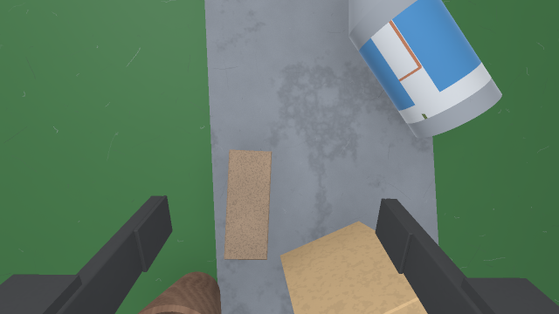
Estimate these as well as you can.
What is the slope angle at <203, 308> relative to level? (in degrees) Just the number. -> 81
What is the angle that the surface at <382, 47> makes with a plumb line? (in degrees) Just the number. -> 25
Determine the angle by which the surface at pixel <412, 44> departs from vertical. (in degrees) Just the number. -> 55
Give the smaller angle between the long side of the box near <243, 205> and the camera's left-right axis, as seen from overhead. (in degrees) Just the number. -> 88
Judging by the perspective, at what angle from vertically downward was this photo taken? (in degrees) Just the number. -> 5
